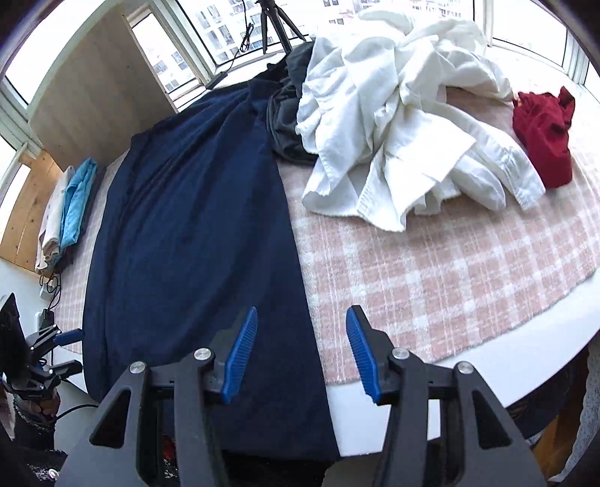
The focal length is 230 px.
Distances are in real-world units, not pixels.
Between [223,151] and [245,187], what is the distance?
0.257 feet

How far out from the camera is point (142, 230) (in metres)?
0.28

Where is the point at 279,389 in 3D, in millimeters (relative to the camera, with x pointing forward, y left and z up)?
(164, 18, -116)

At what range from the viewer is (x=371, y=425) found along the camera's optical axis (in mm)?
137

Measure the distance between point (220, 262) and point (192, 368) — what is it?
16.4 cm

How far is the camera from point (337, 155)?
0.623ft

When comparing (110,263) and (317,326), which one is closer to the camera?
(317,326)

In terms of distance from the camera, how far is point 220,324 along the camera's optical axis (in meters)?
0.20

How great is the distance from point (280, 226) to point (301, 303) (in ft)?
0.26

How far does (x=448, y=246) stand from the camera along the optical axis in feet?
0.58

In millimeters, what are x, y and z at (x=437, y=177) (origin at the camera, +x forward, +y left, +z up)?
(150, -106, 55)

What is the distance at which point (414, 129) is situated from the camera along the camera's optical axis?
177 mm

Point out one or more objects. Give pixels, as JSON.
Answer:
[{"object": "windows", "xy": [224, 33]}]

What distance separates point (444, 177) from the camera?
146 mm

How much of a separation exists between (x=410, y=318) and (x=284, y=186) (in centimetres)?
18.5

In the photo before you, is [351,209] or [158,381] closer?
[158,381]

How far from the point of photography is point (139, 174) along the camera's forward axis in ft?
1.11

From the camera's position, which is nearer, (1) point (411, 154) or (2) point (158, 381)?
(2) point (158, 381)
